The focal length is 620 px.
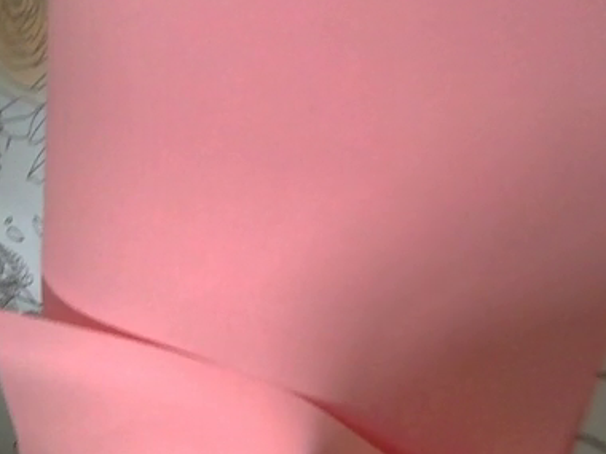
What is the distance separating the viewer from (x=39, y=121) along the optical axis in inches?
4.86

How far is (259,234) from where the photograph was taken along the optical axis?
0.092m

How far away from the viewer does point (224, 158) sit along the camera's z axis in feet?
0.308

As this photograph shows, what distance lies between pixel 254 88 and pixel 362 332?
1.47 inches

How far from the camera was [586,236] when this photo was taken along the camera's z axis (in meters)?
0.067

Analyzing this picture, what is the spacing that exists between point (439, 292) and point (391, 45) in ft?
0.100

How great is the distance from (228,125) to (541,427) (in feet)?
0.192

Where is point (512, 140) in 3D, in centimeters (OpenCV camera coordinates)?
(2.3, -0.9, 7.0)

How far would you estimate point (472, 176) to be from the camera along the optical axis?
0.238 feet

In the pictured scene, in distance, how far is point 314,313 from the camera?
8.7 cm

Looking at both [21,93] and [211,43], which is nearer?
[211,43]

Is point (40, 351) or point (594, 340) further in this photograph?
point (40, 351)

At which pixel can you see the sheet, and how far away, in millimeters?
(373,133), 79 millimeters

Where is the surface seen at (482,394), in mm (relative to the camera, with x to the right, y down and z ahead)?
(22, 20, 75)

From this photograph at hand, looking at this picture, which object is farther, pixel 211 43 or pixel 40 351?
pixel 40 351

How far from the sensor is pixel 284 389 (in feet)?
0.300

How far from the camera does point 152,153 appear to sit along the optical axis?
10.2 centimetres

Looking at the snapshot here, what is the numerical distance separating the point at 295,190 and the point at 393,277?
0.019 m
